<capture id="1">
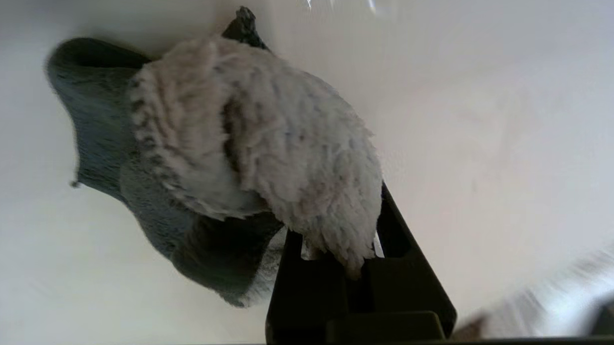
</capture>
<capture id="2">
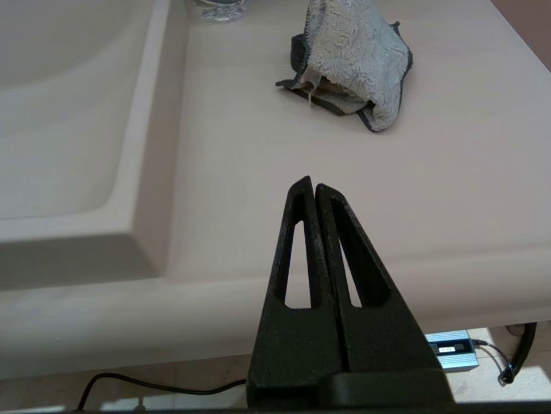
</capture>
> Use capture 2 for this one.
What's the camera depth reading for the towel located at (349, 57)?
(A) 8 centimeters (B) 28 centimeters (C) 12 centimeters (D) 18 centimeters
(B) 28 centimeters
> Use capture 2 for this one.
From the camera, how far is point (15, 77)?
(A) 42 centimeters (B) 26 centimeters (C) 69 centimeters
(A) 42 centimeters
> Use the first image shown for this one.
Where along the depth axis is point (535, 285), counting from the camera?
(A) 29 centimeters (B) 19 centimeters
(A) 29 centimeters
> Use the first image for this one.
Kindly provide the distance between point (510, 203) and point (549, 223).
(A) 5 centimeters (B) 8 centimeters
(A) 5 centimeters
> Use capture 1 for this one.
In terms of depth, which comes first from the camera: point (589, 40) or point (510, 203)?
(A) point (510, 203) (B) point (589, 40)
(B) point (589, 40)
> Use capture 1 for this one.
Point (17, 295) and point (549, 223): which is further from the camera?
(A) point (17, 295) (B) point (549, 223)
(B) point (549, 223)
